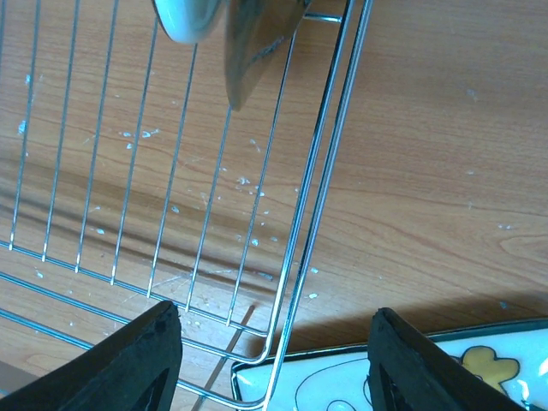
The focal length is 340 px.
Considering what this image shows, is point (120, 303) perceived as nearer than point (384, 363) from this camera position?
No

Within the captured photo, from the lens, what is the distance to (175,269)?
24.9 centimetres

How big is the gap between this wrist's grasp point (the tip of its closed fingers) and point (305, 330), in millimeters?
148

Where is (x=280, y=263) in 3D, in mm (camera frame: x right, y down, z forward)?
(5, 41, 231)

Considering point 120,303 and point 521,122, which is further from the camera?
point 120,303

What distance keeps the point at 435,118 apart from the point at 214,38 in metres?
0.154

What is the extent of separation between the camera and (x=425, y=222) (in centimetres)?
20.8

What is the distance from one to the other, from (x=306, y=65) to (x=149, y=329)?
0.191 metres

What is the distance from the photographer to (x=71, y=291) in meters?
0.272

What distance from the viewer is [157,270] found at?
25.3 centimetres

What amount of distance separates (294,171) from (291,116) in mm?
36

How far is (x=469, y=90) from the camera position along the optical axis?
197mm

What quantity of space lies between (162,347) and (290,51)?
0.194 metres

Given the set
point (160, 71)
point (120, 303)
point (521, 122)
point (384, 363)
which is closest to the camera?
point (384, 363)

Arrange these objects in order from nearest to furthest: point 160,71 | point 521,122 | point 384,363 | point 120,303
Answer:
1. point 384,363
2. point 521,122
3. point 160,71
4. point 120,303

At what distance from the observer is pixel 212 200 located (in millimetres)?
239

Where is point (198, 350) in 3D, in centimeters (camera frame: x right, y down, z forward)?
(-5.7, 11.0, 25.0)

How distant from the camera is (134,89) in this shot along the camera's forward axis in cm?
24.5

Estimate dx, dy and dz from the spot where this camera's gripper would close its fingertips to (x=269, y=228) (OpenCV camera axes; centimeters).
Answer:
(-0.4, -1.6, 13.5)

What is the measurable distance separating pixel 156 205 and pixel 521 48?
25.3 cm

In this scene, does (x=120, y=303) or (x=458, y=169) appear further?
(x=120, y=303)

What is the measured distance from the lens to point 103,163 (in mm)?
256

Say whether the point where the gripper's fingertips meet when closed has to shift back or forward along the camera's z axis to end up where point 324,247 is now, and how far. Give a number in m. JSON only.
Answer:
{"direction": "forward", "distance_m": 0.128}

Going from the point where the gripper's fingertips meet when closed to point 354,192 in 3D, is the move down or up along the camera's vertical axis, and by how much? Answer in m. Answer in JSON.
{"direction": "up", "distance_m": 0.040}

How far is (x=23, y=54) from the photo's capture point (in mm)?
264

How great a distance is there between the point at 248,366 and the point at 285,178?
129 mm

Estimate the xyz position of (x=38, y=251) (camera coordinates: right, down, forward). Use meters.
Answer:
(-0.196, 0.040, 0.277)
